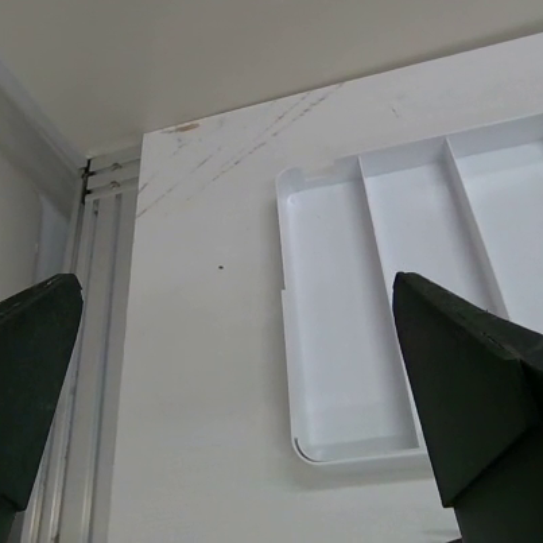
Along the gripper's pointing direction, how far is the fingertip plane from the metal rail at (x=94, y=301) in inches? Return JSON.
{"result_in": 7.9}

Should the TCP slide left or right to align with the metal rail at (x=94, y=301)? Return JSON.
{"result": "left"}

